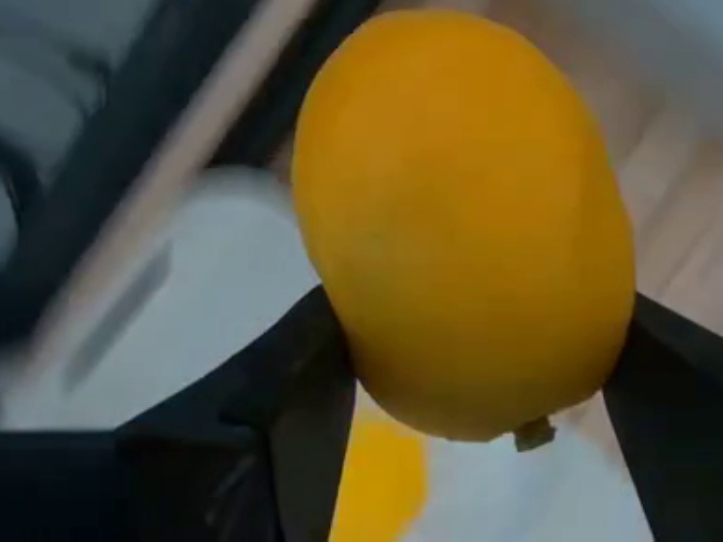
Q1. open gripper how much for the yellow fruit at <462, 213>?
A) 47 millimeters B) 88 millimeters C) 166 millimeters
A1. A)

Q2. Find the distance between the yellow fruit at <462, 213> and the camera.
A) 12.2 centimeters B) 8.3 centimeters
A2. B)

